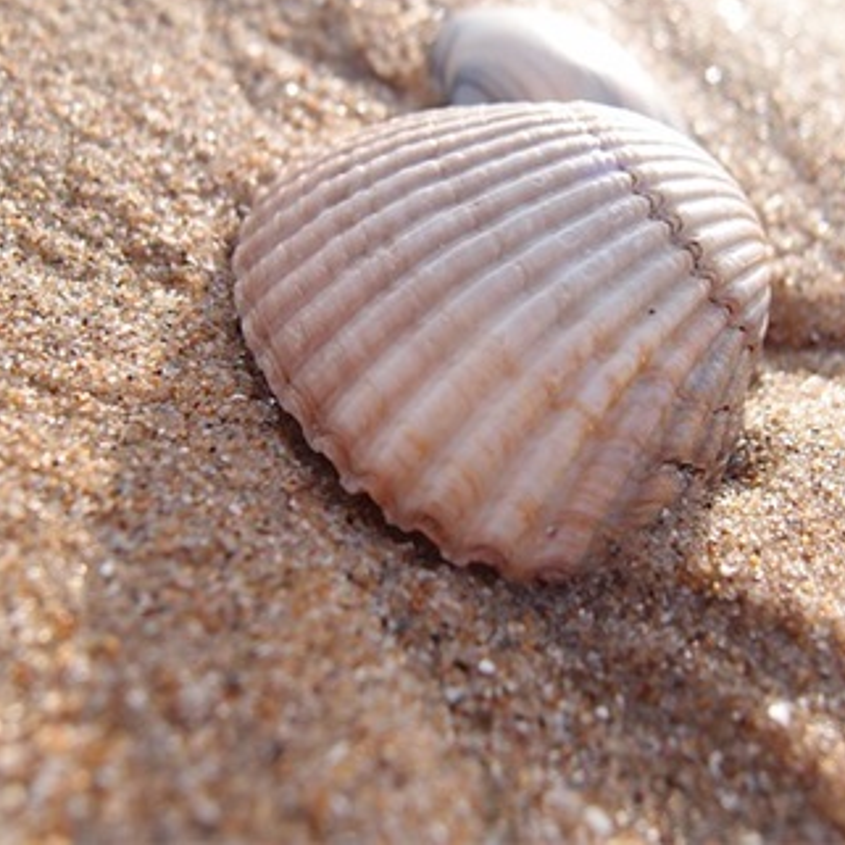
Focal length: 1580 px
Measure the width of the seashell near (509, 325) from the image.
Close to 31 mm.
